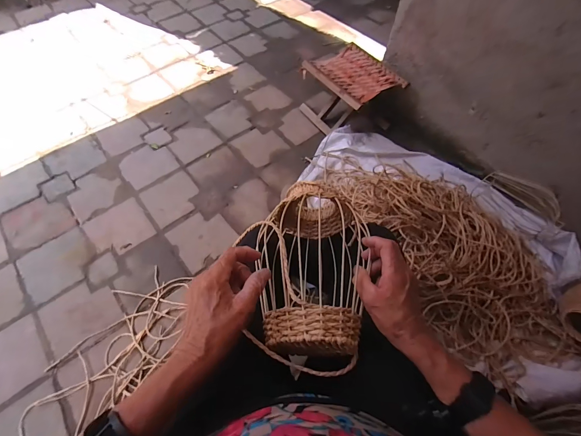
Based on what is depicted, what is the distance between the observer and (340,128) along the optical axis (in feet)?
3.977

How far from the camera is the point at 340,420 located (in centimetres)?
28.6

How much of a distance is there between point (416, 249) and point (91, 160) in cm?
125.1

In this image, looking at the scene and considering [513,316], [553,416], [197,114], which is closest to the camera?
[553,416]

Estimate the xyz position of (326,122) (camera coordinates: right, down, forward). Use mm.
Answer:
(159, -422, 1299)

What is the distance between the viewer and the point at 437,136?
1.180m

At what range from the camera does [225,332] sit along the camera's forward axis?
0.956 feet

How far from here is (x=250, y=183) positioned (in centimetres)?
111.6

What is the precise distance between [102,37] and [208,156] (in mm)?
1142

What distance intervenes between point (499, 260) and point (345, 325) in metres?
0.805

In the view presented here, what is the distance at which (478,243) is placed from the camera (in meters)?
0.921

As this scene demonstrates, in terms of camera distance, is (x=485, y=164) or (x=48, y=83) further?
(x=48, y=83)

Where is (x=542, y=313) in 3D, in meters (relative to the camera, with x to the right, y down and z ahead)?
(0.753, 0.286, 0.888)

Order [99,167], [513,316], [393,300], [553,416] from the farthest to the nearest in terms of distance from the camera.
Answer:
[99,167] → [513,316] → [553,416] → [393,300]

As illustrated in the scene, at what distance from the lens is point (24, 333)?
2.717 ft

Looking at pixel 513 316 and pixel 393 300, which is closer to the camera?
pixel 393 300

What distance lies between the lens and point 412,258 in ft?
2.603

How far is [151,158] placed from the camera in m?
1.182

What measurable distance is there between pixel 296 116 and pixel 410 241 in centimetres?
77.9

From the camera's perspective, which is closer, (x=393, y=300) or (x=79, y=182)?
(x=393, y=300)

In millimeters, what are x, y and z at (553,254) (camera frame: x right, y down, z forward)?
(901, 123, 1015)

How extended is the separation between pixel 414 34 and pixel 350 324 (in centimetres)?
109.3

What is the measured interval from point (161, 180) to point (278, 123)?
0.557m
